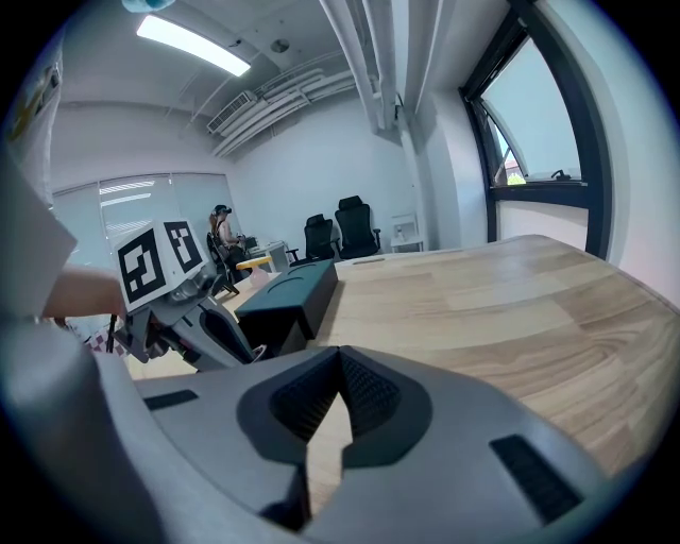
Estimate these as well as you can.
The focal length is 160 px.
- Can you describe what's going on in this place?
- This is a fisheye view of a white room with exposed ceiling pipes, a light wooden table and a window on the right. A grey gripper fills the foreground, and another device with black-and-white square markers is on the left near a dark green box. In the background, a person sits by a desk, and two black office chairs stand near the wall.
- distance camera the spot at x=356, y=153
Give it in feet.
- 6.8 ft
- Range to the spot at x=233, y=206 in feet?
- 8.9 ft
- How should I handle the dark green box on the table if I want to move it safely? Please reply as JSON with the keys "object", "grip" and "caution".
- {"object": "dark green box", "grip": "Hold it firmly by its opposite sides and keep it level.", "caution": "Check whether it is open or holds anything before lifting, and keep clear of the gripper beside it."}
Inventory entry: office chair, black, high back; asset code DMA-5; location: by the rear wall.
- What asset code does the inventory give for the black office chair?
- The asset code listed for the black office chair is DMA-5.
